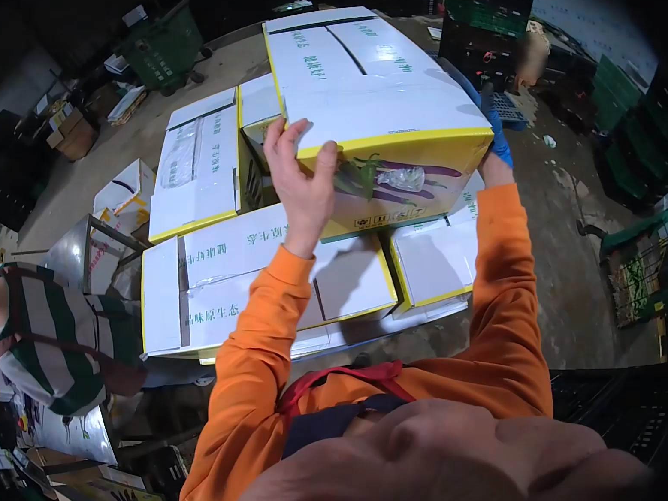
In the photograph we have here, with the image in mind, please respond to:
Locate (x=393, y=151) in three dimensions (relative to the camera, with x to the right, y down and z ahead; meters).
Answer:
(0.075, -0.122, 0.304)

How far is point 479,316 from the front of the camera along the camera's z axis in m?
0.349

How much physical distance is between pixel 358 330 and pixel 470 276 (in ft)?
1.170

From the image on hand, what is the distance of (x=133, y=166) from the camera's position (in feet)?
5.437

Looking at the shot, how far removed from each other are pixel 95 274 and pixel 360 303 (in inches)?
60.74

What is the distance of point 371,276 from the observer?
0.504 m

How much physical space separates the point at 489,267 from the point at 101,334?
1023 millimetres

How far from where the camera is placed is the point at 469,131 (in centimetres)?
28.6

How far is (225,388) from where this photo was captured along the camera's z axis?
0.863 feet

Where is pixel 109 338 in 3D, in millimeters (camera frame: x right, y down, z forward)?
(-714, 278, 581)

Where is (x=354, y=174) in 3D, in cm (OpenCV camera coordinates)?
(2.7, -9.9, 33.4)

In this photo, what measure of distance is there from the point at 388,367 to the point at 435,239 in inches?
11.62

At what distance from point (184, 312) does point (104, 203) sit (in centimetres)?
217.4

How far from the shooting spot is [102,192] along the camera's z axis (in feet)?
5.249

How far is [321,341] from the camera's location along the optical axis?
0.726 metres

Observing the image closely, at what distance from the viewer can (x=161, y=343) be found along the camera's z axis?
1.519ft

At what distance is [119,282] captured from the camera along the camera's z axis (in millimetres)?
1392
